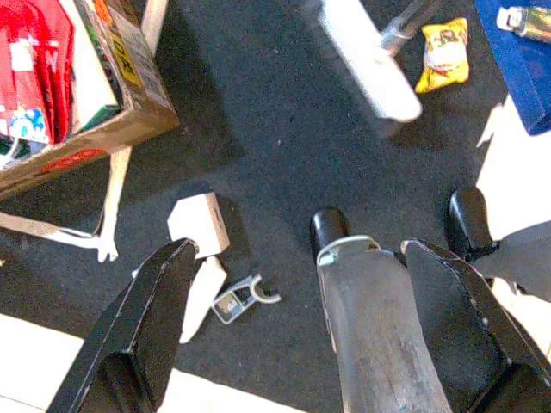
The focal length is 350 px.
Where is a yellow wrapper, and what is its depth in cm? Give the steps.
Location: (444, 62)
Endpoints: (439, 24), (442, 86)
Apparent size = √((442 - 439)² + (86 - 24)²) = 62 px
Actual size ≈ 9.5 cm
Depth = focal length × actual size / apparent size = 350 × 9.5 / 62 = 53.6 cm
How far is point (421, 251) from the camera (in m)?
0.102
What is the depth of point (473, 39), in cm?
59.0
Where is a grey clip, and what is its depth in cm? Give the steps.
Location: (228, 305)
Endpoints: (213, 311), (262, 289)
Apparent size = √((262 - 213)² + (311 - 289)²) = 54 px
Actual size ≈ 9.6 cm
Depth = focal length × actual size / apparent size = 350 × 9.6 / 54 = 62.2 cm
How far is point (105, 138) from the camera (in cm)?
52.1
